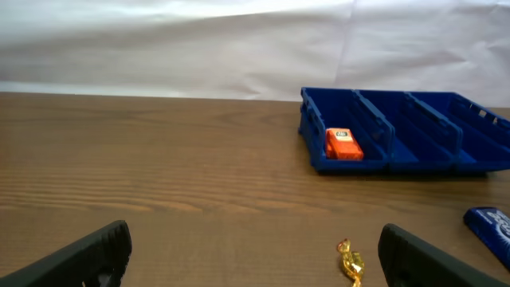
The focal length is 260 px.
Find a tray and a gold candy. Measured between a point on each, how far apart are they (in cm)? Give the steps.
Tray: pixel (414, 163), depth ≈ 37.0 cm
Gold candy: pixel (350, 261), depth ≈ 25.6 cm
Gap across the image ≈ 16.5 cm
Depth gap = 37.0 - 25.6 = 11.4 cm
Straight-line distance = sqrt(gap across the image^2 + depth gap^2) = sqrt(16.5^2 + 11.4^2) = 20.1 cm
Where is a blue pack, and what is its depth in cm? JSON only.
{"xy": [488, 226], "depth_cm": 28.9}
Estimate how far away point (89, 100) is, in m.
0.58
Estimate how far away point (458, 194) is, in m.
0.36
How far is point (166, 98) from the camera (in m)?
0.60
